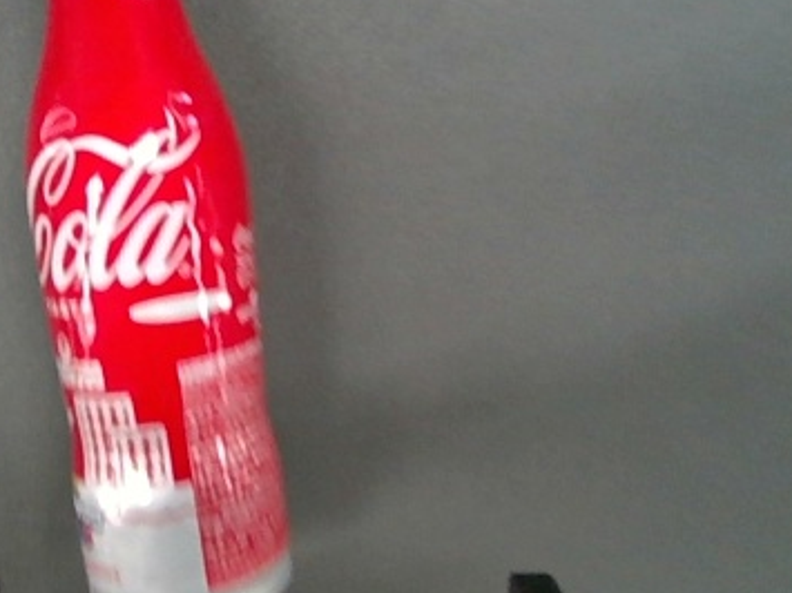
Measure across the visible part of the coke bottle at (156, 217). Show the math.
Actual size ~ 4.9 cm
Edge pixels: (33, 233), (249, 206)
Size in pixels = sqrt((249 - 33)**2 + (233 - 206)**2) = 218 px
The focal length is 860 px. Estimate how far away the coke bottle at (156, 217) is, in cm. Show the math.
Depth = focal length * actual size / size in pixels = 860 * 4.9 / 218 = 19.3 cm
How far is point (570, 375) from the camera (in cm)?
24.4
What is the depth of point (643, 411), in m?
0.25
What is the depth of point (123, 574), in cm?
19.6
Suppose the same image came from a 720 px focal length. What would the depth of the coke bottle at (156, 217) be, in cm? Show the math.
Depth = focal length * actual size / size in pixels = 720 * 4.9 / 218 = 16.2 cm
